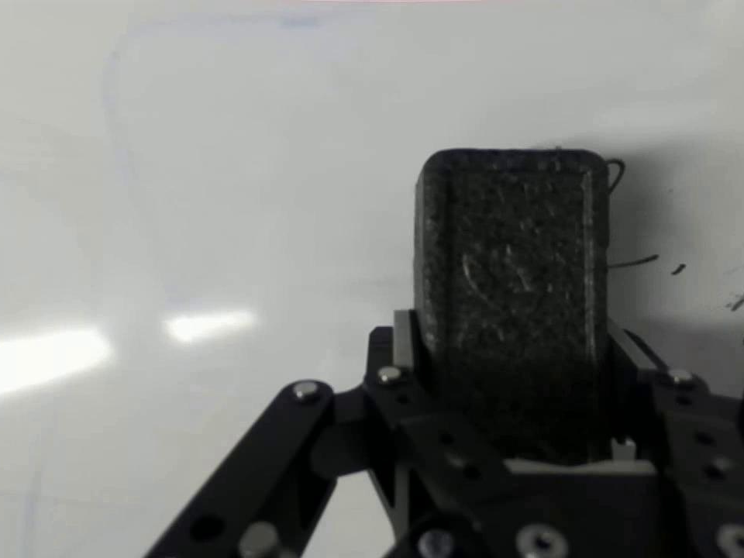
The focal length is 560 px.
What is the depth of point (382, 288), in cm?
18.0
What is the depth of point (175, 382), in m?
0.18
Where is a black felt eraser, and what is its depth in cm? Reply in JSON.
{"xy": [512, 204], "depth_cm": 14.3}
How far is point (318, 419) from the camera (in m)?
0.11
